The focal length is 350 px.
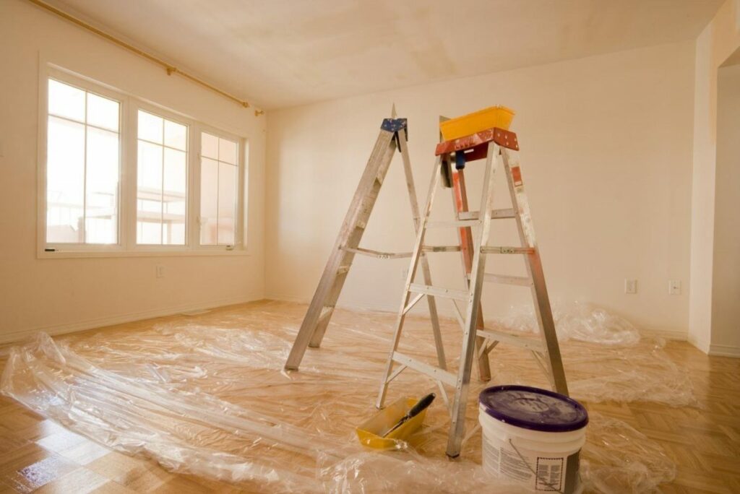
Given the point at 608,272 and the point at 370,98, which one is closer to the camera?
the point at 608,272

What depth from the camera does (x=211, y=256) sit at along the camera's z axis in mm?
3852

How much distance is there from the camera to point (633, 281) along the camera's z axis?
292 centimetres

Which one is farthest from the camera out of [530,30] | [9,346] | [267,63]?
[267,63]

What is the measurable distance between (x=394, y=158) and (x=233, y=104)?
200 cm

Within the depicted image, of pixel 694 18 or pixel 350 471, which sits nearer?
pixel 350 471

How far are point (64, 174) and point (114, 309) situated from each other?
3.73ft

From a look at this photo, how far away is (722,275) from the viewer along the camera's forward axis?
2.45 meters

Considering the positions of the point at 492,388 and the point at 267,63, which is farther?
the point at 267,63

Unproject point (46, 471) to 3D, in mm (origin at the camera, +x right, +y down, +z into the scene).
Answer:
(-995, 692, 1090)

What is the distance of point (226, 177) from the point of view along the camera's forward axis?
13.7 ft

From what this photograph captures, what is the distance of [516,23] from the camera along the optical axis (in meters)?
2.62

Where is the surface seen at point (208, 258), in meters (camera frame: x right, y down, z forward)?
(-1.74, 0.13, 3.82)

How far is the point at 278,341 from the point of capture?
2.54m

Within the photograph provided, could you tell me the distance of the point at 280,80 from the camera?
144 inches

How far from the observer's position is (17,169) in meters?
2.42

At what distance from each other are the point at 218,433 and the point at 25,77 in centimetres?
284

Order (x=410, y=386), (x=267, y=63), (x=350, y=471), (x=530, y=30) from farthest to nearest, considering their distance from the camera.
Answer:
1. (x=267, y=63)
2. (x=530, y=30)
3. (x=410, y=386)
4. (x=350, y=471)

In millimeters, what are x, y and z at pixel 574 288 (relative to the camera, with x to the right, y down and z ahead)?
(1785, 362, 3088)

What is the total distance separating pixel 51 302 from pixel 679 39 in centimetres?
518

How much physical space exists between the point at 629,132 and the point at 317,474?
3397 millimetres

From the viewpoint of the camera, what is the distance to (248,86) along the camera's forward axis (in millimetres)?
3820

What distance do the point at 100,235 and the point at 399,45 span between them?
2.97 m
